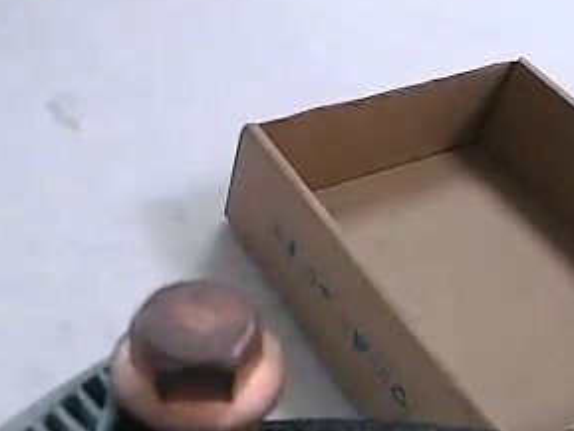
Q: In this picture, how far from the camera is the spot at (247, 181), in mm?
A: Depth: 371 mm.
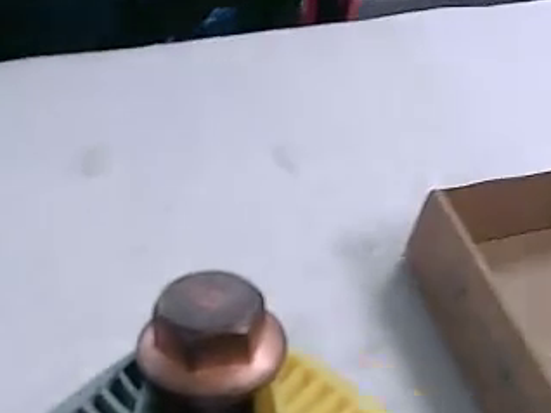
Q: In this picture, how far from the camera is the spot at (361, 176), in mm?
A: Depth: 480 mm.
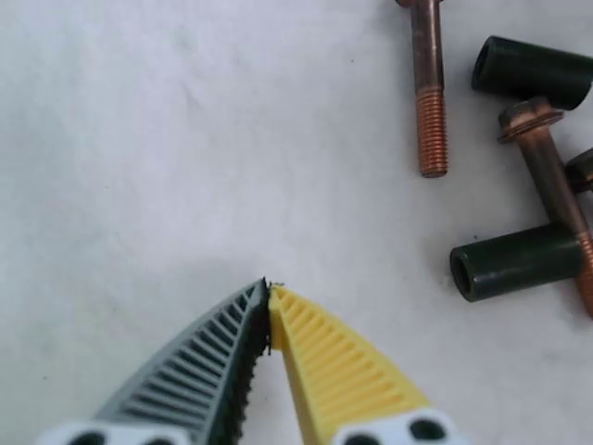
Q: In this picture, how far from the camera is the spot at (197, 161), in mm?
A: Depth: 152 mm.
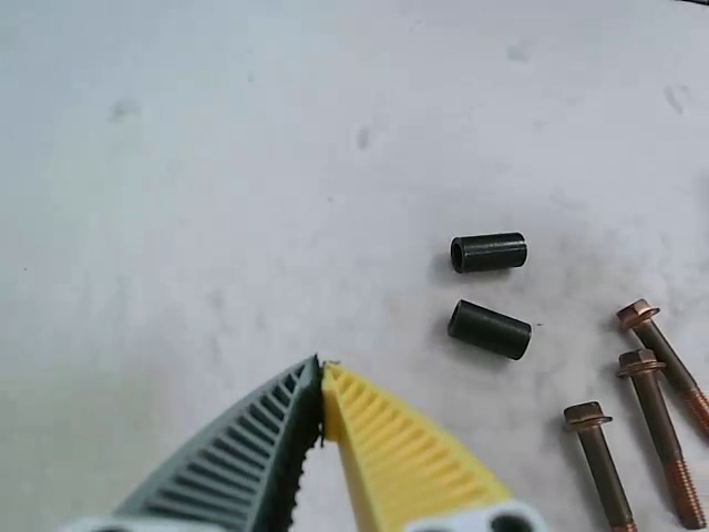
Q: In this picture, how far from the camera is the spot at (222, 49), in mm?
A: Depth: 339 mm.
